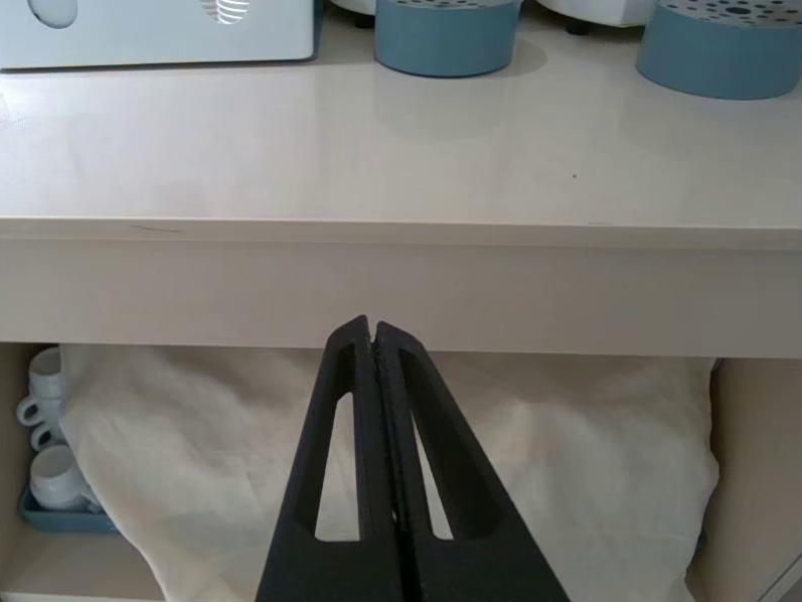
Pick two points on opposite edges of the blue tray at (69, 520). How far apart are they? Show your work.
Real size ≈ 11.0 cm
Edges: (19, 503), (106, 533)
Size in pixels = sqrt((106 - 19)^2 + (533 - 503)^2) = 92 px
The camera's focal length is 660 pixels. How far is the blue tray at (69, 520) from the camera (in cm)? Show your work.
Depth = focal length * real size / size in pixels = 660 * 11.0 / 92 = 78.9 cm
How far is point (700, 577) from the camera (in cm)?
72.7
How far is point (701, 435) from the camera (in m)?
0.681
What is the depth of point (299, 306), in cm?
42.2
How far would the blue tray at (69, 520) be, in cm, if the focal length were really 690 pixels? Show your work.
Depth = focal length * real size / size in pixels = 690 * 11.0 / 92 = 82.5 cm
